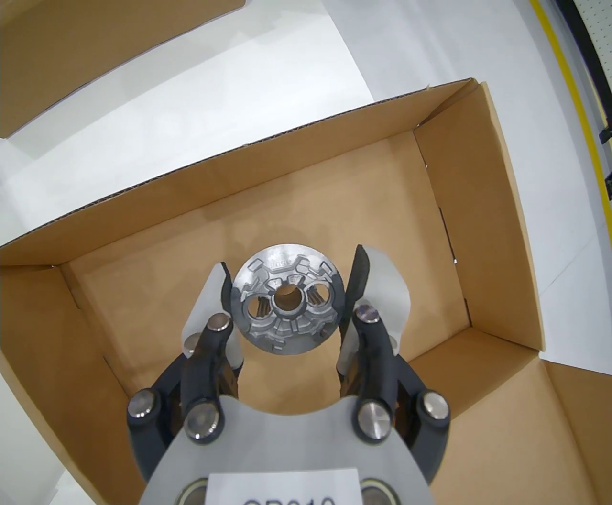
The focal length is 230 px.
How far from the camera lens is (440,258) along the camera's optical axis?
20.7 centimetres

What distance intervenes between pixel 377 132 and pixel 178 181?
13.9 centimetres

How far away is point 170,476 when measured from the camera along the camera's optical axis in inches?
1.87

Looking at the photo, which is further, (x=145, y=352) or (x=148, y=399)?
(x=145, y=352)

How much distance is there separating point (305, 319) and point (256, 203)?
10.1 centimetres

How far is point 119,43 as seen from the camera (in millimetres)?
131

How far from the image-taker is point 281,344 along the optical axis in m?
0.111

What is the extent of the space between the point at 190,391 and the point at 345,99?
8.72 inches

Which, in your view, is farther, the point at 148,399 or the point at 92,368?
the point at 92,368

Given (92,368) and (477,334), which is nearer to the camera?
(92,368)

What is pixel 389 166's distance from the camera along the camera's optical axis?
7.50 inches

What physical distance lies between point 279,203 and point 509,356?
0.222 metres

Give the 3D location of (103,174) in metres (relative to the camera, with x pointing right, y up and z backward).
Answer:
(-0.142, 0.055, -0.159)

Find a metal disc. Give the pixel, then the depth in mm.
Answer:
[288,307], 112 mm

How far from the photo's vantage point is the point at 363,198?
0.622ft

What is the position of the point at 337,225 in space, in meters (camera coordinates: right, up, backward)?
(0.030, 0.019, -0.188)

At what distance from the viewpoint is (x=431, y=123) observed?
173 mm

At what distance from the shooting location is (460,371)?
0.594ft
